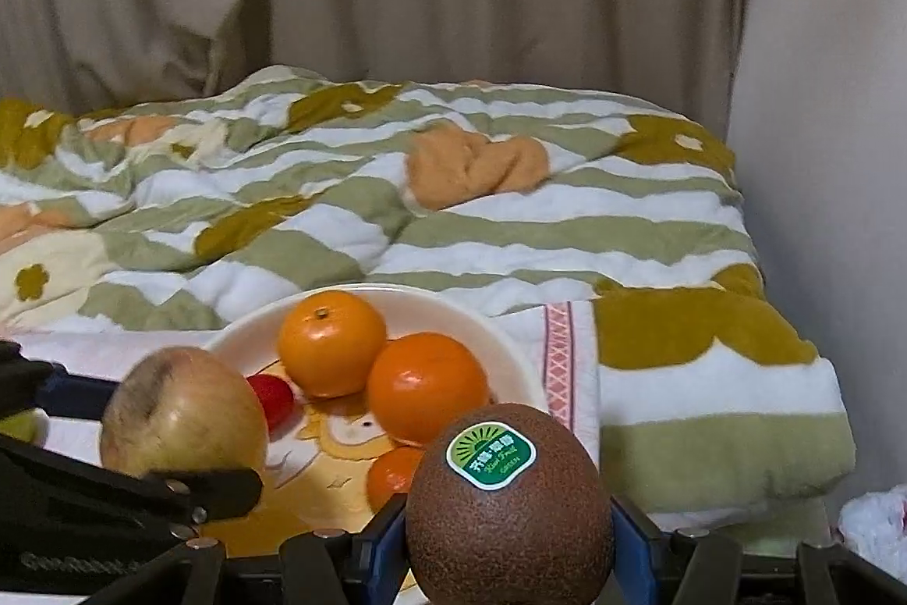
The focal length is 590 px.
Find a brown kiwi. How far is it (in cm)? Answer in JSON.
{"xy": [522, 551], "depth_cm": 11.2}
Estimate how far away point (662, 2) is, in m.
1.103
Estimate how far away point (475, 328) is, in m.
0.307
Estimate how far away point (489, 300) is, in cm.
58.7
